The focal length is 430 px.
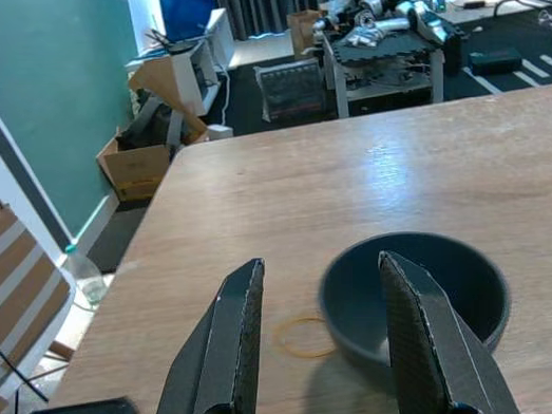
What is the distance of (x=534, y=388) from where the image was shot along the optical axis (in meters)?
0.224

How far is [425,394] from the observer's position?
0.071 m

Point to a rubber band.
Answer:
[305, 334]

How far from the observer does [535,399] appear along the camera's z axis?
219mm

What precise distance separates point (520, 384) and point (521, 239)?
0.131 metres

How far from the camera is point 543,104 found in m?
0.508

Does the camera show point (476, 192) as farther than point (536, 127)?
No

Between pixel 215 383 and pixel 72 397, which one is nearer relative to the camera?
pixel 215 383

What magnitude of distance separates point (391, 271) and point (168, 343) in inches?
10.05

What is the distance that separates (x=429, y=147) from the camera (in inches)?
18.65

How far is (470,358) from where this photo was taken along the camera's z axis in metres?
0.069

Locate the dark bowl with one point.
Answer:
[354, 298]

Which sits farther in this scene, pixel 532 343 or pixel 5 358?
pixel 5 358

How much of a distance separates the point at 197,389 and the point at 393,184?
1.266ft

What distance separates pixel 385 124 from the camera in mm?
546

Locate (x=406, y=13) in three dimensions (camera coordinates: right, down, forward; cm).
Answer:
(53.9, -79.8, 175.8)

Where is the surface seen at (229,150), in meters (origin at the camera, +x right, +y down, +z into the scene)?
(-0.062, -0.076, 0.582)

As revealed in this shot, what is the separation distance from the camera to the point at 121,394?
0.282m

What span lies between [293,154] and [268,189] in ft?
0.258
